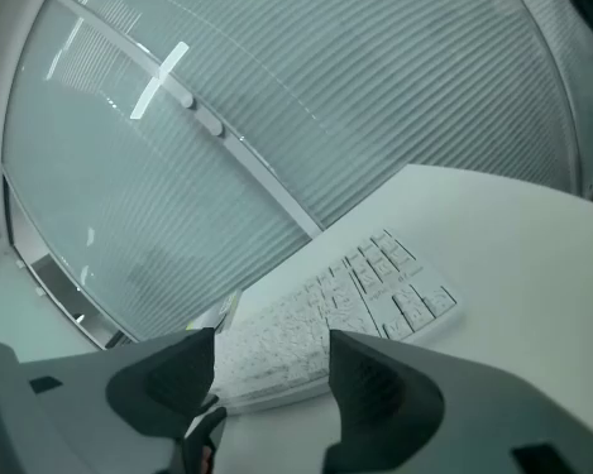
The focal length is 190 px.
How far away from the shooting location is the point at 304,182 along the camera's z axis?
419 millimetres

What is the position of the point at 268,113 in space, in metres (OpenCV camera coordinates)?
(-0.054, -0.260, 0.355)

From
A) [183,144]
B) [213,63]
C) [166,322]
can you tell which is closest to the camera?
[213,63]

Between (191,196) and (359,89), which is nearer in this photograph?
(359,89)

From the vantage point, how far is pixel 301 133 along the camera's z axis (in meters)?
0.374

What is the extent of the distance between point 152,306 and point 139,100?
27.20 inches

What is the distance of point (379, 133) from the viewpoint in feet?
1.214

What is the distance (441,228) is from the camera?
20.1cm

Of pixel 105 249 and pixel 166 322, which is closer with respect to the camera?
pixel 105 249

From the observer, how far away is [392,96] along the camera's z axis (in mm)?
335

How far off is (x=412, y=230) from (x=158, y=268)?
0.671 meters

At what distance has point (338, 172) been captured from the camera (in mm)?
409

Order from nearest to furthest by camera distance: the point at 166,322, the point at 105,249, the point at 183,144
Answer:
the point at 183,144
the point at 105,249
the point at 166,322

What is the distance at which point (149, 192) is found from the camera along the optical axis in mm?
426

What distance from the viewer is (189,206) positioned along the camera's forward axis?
1.460ft

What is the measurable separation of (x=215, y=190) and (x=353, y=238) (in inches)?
13.05

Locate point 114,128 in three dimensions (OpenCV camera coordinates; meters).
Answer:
(-0.485, -0.297, 0.340)

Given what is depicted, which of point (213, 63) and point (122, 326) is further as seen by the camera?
point (122, 326)

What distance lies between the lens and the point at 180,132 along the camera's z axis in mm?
366

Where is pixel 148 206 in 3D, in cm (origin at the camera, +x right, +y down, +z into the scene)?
(-41.3, -8.5, 44.2)

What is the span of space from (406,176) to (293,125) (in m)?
0.249

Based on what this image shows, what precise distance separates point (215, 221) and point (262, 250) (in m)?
0.144
